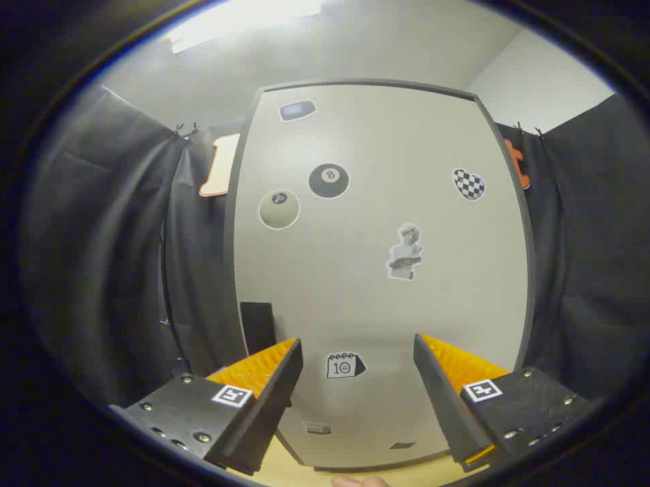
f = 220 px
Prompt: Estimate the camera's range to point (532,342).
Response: around 26.0 in

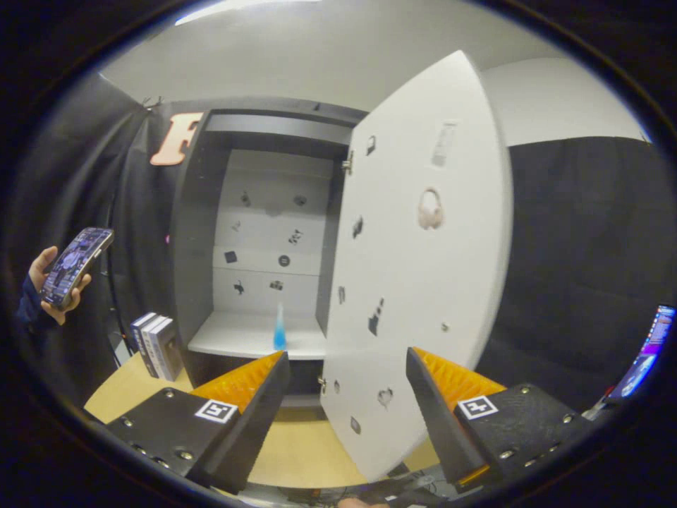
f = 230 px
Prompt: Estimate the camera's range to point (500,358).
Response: around 31.6 in

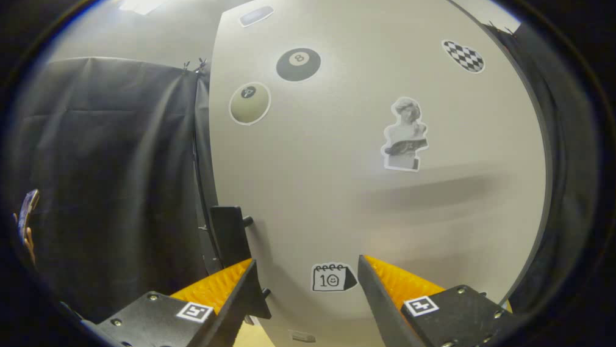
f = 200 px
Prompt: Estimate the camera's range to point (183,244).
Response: around 26.0 in

